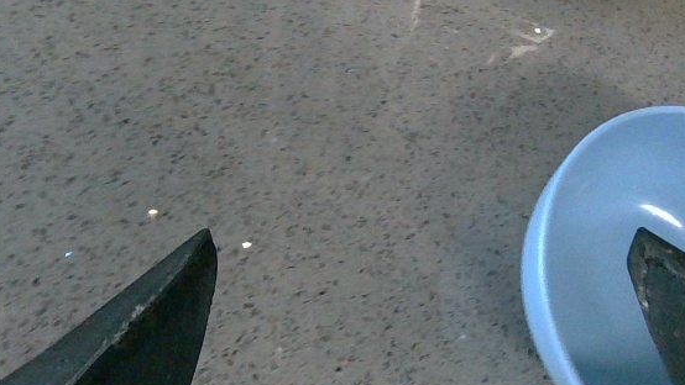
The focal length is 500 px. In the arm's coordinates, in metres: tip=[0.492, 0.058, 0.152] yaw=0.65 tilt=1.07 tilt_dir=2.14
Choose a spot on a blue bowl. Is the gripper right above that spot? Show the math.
Blue bowl: at (676, 172)
Where the gripper would land: (346, 333)
Offset right in the picture ~ 0.140 m
Offset up in the picture ~ 0.067 m
Picture right, in the arm's axes = (cos(yaw), sin(yaw)) = (cos(0.65), sin(0.65)) = (0.796, 0.605)
Picture up, in the arm's axes = (-sin(yaw), cos(yaw)) = (-0.605, 0.796)
Move = offset right * picture right + offset up * picture up = 0.140 * (0.796, 0.605) + 0.067 * (-0.605, 0.796) = (0.071, 0.138) m
Goal = tip + move = (0.492, 0.058) + (0.071, 0.138) = (0.563, 0.196) m
Length of the move = sqrt(0.071**2 + 0.138**2) = 0.155 m
Lined up (within 0.02 m)? 0.155 >= 0.02, so no
